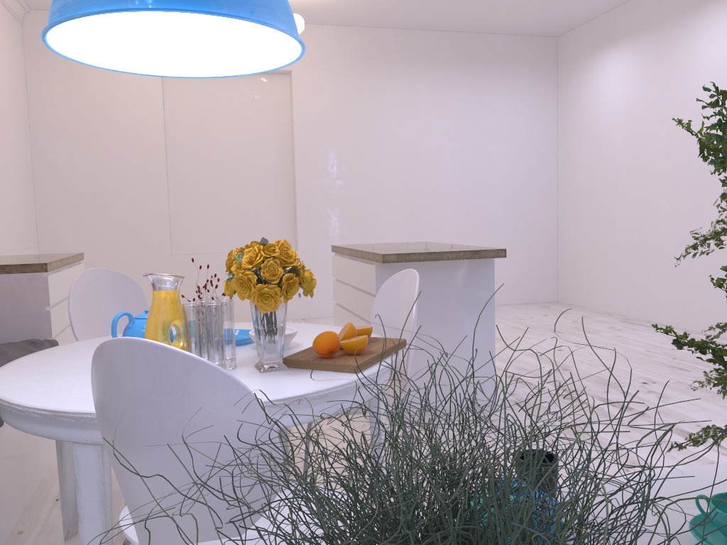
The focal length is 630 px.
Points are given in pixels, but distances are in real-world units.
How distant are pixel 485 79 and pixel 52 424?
20.3 feet

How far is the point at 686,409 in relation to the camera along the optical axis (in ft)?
10.5

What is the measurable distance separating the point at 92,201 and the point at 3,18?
163 centimetres

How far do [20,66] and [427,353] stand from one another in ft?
14.9

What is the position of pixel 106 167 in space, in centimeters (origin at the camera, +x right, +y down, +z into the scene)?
(-239, -98, 584)

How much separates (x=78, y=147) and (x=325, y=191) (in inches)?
91.7

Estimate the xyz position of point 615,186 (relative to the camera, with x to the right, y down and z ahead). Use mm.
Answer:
(2438, -836, 6099)

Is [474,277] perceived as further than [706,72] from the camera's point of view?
No

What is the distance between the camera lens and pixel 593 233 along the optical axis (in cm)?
646

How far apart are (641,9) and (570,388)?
12.6ft

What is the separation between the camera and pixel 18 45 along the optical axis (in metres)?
5.43

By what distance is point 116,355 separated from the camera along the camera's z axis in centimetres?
103

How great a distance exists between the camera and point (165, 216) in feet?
19.7

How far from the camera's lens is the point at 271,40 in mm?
1608

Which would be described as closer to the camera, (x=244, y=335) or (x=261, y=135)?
(x=244, y=335)

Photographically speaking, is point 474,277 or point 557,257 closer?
point 474,277

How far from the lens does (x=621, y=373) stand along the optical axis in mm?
3944

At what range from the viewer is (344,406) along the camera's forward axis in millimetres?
1535

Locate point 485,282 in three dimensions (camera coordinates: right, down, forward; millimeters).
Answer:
(639, 50, 3303)

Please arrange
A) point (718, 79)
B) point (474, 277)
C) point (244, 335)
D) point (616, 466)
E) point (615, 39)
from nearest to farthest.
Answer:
1. point (244, 335)
2. point (616, 466)
3. point (474, 277)
4. point (718, 79)
5. point (615, 39)

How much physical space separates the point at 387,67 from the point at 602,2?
2092 mm

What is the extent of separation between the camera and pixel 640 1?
5642 millimetres

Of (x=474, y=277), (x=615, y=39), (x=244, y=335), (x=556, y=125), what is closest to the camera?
(x=244, y=335)
